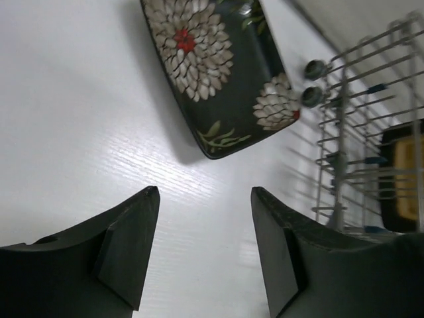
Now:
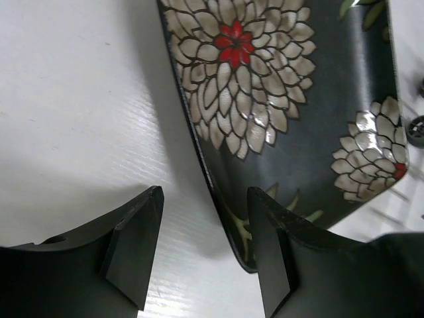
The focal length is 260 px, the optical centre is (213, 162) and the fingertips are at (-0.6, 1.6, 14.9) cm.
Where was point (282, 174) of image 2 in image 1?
[223, 114]
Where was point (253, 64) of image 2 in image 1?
[196, 51]
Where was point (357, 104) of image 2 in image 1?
[263, 78]
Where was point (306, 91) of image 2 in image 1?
[230, 68]
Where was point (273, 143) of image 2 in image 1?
[214, 96]
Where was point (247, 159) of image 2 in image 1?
[199, 103]
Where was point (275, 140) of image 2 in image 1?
[215, 94]
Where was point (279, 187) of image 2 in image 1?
[222, 122]
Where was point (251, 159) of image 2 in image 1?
[202, 103]
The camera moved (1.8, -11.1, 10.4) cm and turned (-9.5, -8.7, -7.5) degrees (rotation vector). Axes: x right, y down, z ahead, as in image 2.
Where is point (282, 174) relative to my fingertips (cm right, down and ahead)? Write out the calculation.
Same point in image 1: (223, 114)
Lens distortion: small
With the camera's turn undone = (223, 114) rotated by (9.5, 8.7, 7.5) degrees = (274, 71)
Parallax in y = 71 - 174 = -103 px
Pixels from centre = 71 - 162 = -91 px
Depth = (focal length × move down - pixels from centre × move ahead) / parallax = (260 × (-11.1) - (-91) × 10.4) / (-103) = (-2886 - (-946.4)) / (-103) = -1939.6 / (-103) = 18.8 cm
Right of the camera = (x - centre x) × depth / focal length = (282 - 213) × 18.8 / 260 = 5.0 cm
Down from the camera = (y - centre y) × depth / focal length = (174 - 162) × 18.8 / 260 = 0.9 cm
From the fingertips = (right, down, depth) - fingertips = (5.0, 0.9, 18.8) - (-0.6, 1.6, 14.9) = (5.6, -0.7, 3.9) cm
Between the fingers? no
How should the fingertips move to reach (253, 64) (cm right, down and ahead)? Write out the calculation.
Same point in image 1: (196, 51)
Lens distortion: small
With the camera's turn undone = (196, 51) rotated by (9.5, 8.7, 7.5) degrees = (255, -4)
Parallax in y = -4 - 64 = -68 px
Pixels from centre = -4 - 162 = -166 px
Depth = (focal length × move down - pixels from centre × move ahead) / parallax = (260 × (-11.1) - (-166) × 10.4) / (-68) = (-2886 - (-1726.4)) / (-68) = -1159.6 / (-68) = 17.1 cm
Right of the camera = (x - centre x) × depth / focal length = (253 - 213) × 17.1 / 260 = 2.6 cm
Down from the camera = (y - centre y) × depth / focal length = (64 - 162) × 17.1 / 260 = -6.4 cm
From the fingertips = (right, down, depth) - fingertips = (2.6, -6.4, 17.1) - (-0.6, 1.6, 14.9) = (3.2, -8.0, 2.2) cm
Between the fingers? no
